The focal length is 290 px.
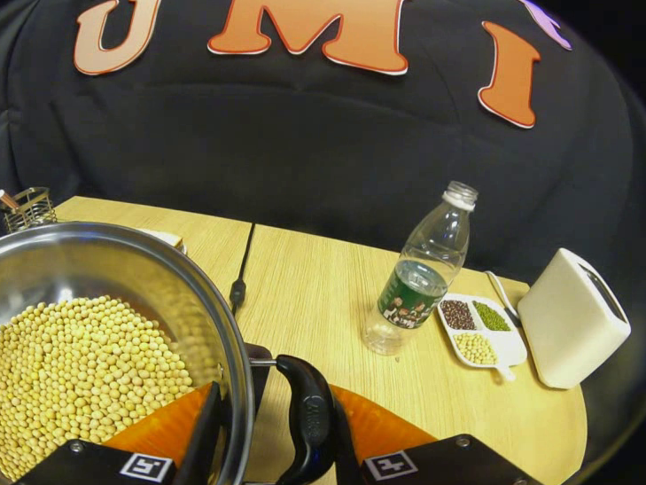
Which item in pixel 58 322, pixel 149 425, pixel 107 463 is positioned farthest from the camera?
pixel 58 322

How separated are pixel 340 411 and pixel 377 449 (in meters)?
0.030

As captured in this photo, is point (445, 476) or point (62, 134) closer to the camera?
point (445, 476)

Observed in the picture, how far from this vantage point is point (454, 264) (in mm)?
210

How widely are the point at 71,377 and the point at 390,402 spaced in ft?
0.838

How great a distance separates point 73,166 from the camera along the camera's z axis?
1.759 feet

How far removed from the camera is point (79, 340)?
0.134 metres

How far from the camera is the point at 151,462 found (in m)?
0.044

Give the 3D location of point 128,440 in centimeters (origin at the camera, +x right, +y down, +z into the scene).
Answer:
(-5.8, 7.0, 5.6)

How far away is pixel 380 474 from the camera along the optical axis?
0.164 feet

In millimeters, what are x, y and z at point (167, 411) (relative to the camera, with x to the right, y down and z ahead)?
(-56, 71, 80)

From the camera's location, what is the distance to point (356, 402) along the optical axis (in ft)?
0.340

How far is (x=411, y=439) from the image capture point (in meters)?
0.072

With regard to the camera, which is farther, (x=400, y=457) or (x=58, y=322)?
(x=58, y=322)

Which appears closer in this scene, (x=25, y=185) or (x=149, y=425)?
(x=149, y=425)

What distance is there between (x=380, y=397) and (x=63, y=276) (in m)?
0.292

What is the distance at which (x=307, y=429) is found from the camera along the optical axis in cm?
8.7

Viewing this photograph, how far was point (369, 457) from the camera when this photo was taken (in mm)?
63

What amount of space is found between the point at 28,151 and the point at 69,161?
16.1cm

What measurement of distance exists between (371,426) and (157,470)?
7.3 centimetres

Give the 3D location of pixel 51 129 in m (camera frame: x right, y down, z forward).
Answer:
(-0.656, -0.388, 0.457)

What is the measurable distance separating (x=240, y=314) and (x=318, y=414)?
19.6 cm

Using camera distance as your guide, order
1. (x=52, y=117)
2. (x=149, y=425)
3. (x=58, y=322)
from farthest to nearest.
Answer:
(x=52, y=117) → (x=58, y=322) → (x=149, y=425)
